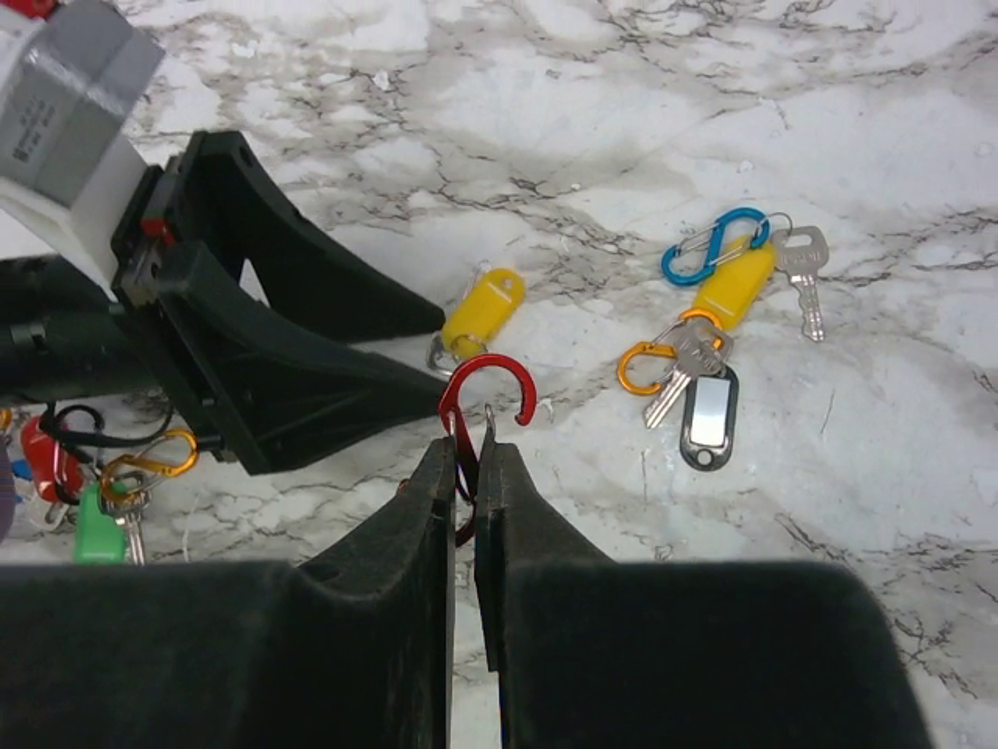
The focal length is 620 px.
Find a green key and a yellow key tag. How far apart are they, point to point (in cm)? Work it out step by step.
Green key: at (102, 542), depth ≈ 30.1 cm
Yellow key tag: at (496, 295), depth ≈ 29.3 cm
Gap in the image plane ≈ 23.0 cm
Depth gap = 30.1 - 29.3 = 0.8 cm
Distance = √(gap in the image plane² + depth gap²) = √(23.0² + 0.8²) = 23.0 cm
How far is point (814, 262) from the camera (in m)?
0.275
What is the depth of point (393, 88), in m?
0.322
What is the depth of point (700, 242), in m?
0.284
